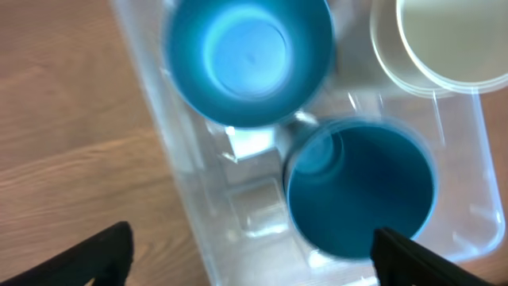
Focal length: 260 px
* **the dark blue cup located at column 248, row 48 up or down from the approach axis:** up
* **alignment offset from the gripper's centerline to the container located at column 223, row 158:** left by 4.5 cm, then down by 10.6 cm
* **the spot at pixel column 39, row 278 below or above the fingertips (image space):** below
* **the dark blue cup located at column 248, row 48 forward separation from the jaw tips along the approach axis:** 26.2 cm
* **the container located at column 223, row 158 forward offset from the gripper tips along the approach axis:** 24.6 cm
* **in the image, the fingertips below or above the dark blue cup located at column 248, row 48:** below
